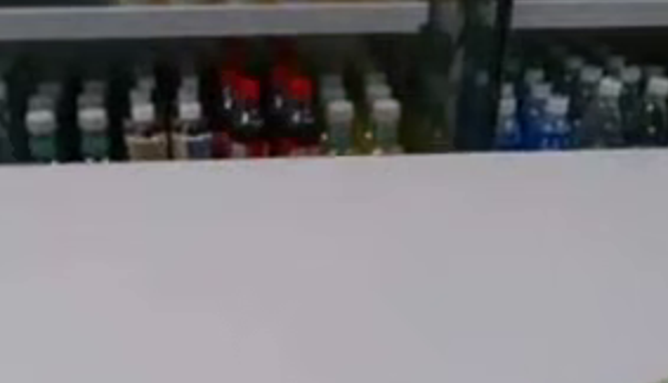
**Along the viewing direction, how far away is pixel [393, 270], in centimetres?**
Approximately 33.1 centimetres.

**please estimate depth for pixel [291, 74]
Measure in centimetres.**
Approximately 121.6 centimetres.

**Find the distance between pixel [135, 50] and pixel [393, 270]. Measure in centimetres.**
I'd say 109.6 centimetres.

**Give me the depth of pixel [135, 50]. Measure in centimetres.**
It's roughly 133.1 centimetres from the lens.

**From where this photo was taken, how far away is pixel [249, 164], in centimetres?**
Looks like 41.9 centimetres.

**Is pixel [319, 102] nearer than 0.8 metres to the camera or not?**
No

